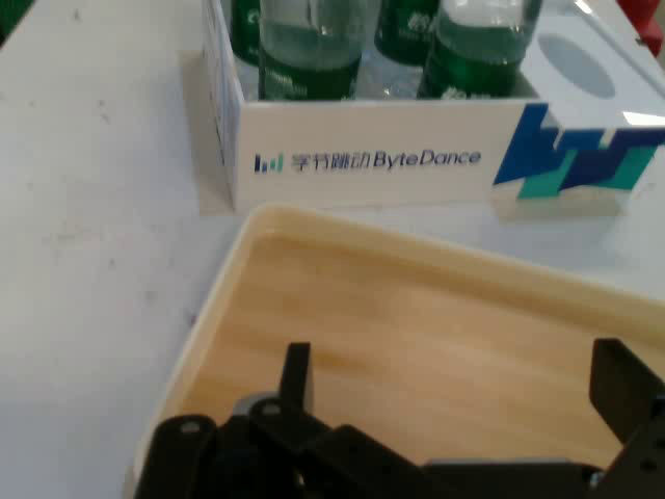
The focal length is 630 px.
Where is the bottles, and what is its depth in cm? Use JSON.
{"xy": [311, 47], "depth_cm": 34.1}
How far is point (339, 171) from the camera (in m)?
0.400
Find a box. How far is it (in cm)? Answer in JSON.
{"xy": [364, 155], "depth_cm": 39.5}
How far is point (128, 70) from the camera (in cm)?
50.4
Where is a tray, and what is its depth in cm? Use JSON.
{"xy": [436, 333], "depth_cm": 35.7}
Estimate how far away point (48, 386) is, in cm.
30.5
